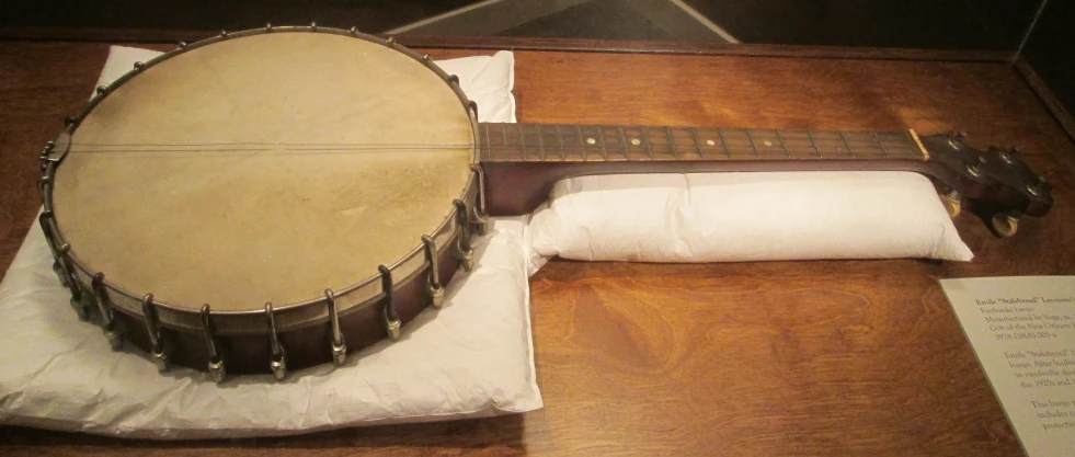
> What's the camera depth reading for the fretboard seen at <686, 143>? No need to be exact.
approx. 0.74 meters
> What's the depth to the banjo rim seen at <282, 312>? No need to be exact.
approx. 0.59 meters
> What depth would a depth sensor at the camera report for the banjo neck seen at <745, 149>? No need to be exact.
approx. 0.74 meters
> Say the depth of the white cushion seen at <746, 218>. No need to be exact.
approx. 0.75 meters
